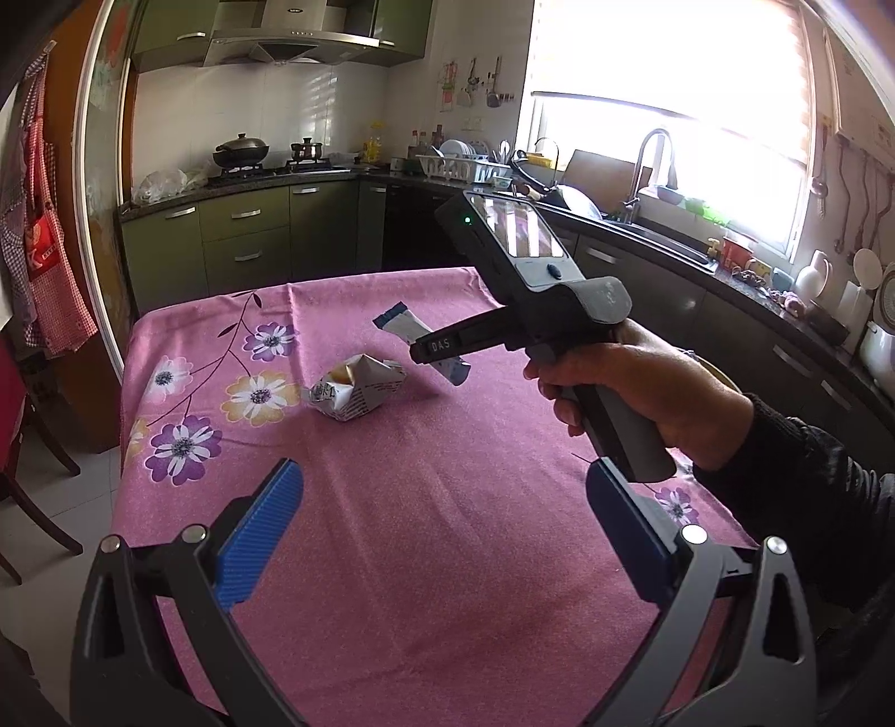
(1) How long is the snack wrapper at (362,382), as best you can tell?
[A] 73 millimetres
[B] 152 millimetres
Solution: [A] 73 millimetres
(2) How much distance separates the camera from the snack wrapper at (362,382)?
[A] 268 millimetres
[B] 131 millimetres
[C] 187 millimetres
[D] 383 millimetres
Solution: [A] 268 millimetres
